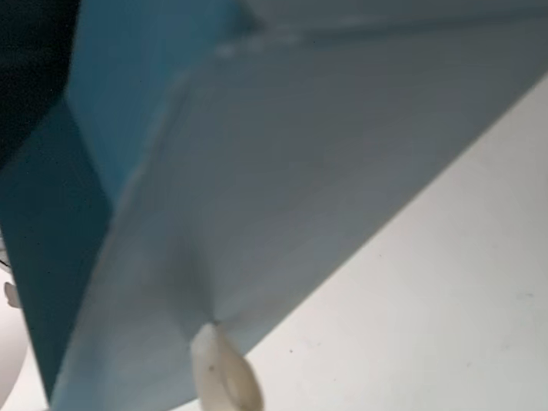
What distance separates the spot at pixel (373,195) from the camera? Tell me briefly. The estimated depth of the spot at pixel (373,195) from the camera is 10.2 centimeters.
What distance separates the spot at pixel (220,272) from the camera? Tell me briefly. The estimated depth of the spot at pixel (220,272) from the camera is 9.7 centimeters.
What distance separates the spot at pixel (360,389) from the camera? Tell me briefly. The estimated depth of the spot at pixel (360,389) from the camera is 26.1 centimeters.
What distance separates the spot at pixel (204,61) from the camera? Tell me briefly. The estimated depth of the spot at pixel (204,61) from the camera is 5.0 centimeters.
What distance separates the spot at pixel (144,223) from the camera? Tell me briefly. The estimated depth of the spot at pixel (144,223) from the camera is 6.8 centimeters.
